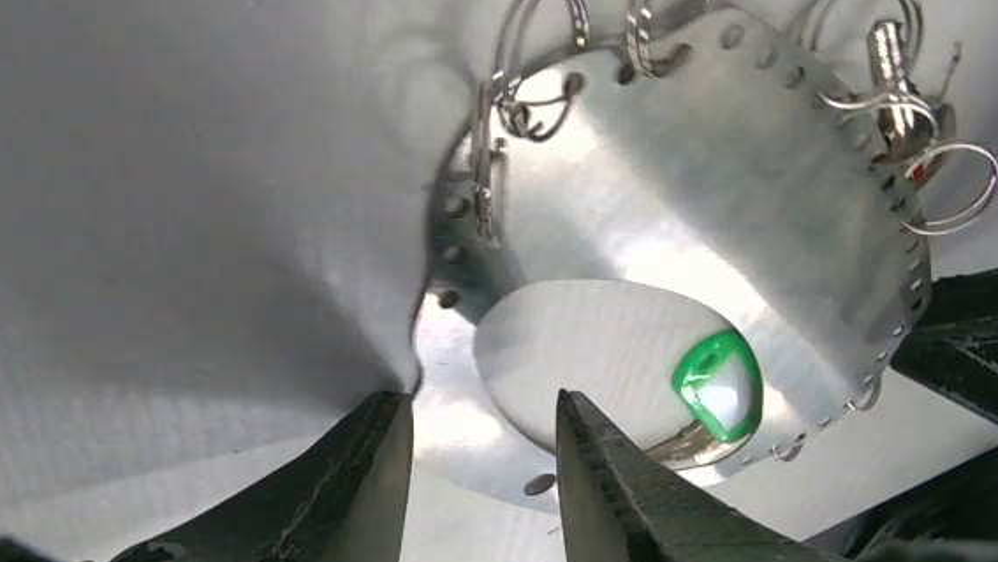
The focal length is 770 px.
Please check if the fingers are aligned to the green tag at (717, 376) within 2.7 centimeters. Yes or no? No
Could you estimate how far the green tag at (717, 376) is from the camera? 19.2 centimeters
